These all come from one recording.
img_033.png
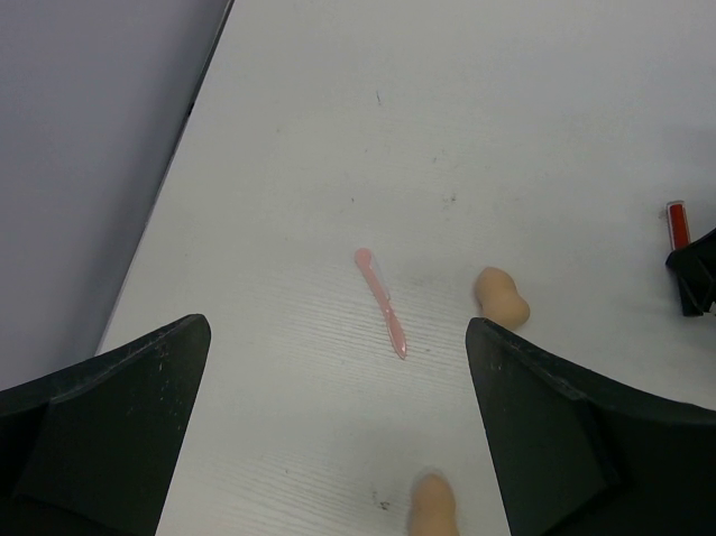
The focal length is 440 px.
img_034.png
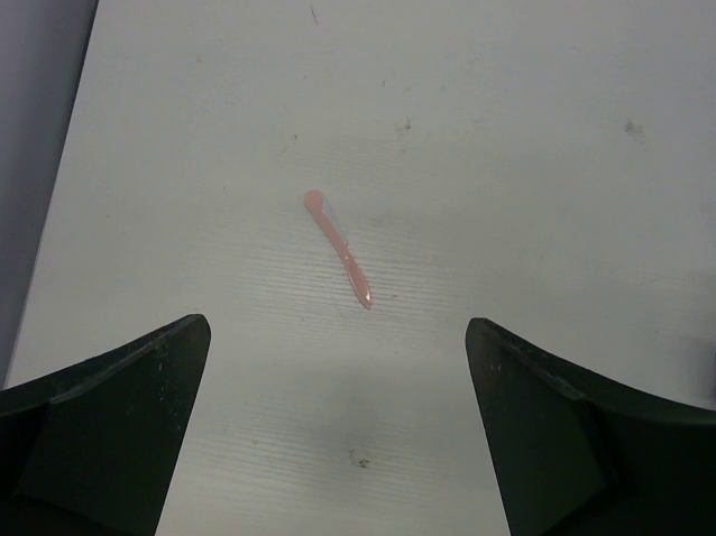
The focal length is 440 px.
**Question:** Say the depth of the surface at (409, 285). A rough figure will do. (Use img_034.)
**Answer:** 35 centimeters

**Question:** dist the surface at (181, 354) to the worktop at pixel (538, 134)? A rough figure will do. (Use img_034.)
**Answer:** 35 centimeters

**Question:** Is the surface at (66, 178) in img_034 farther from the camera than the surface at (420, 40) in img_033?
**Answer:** no

